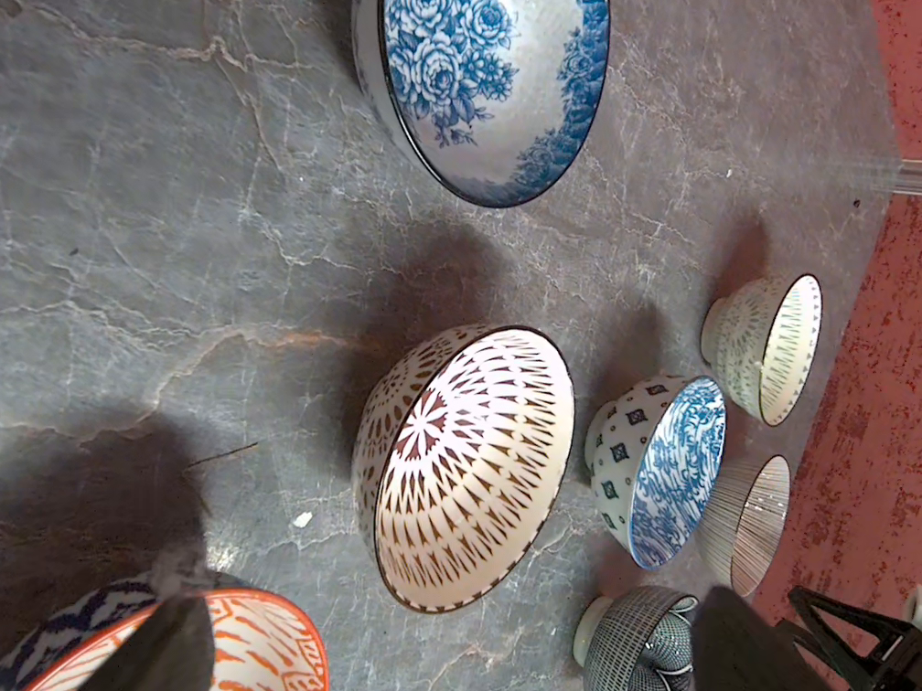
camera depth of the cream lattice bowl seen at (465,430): 299 mm
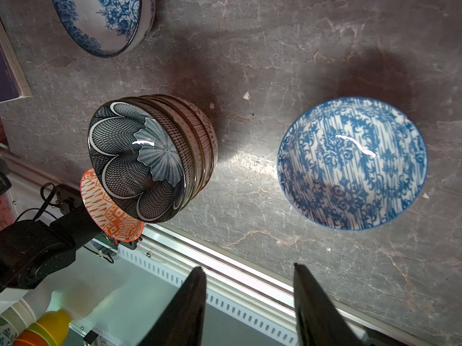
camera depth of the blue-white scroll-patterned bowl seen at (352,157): 222 mm
